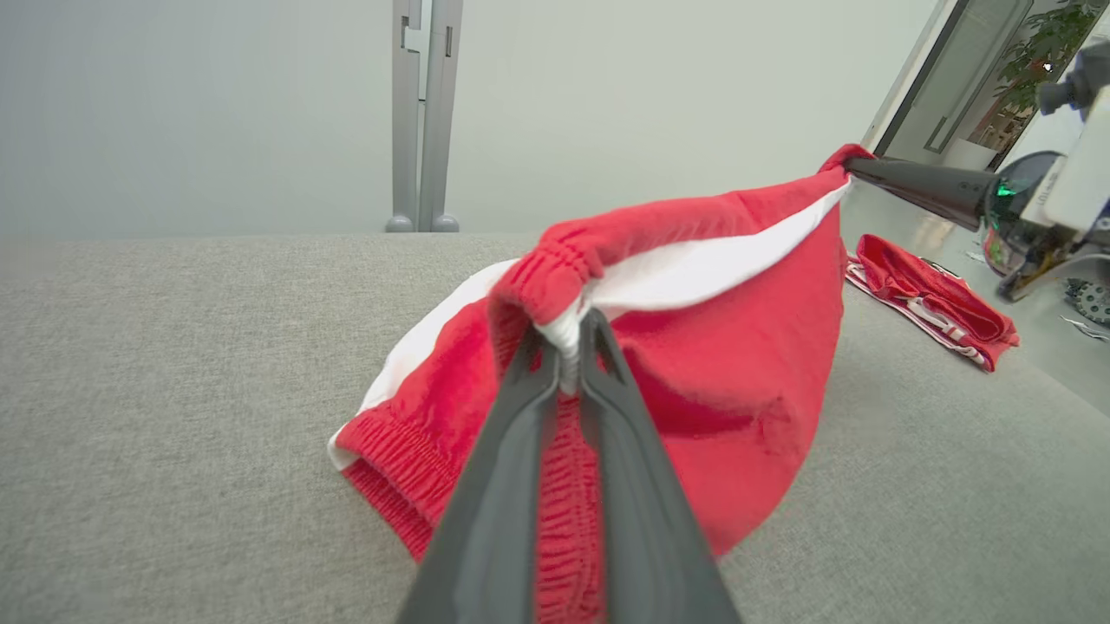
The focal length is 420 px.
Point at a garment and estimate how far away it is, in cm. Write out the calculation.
Location: (899, 278)
Opposite edges: (917, 324), (951, 273)
Apparent span = √((951 - 917)² + (324 - 273)²) = 61 px
Real span ≈ 6.1 cm
Distance = focal length · real span / apparent span = 420 · 6.1 / 61 = 42.0 cm
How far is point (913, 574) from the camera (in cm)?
19.3
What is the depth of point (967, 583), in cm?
19.6
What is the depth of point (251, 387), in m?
0.191
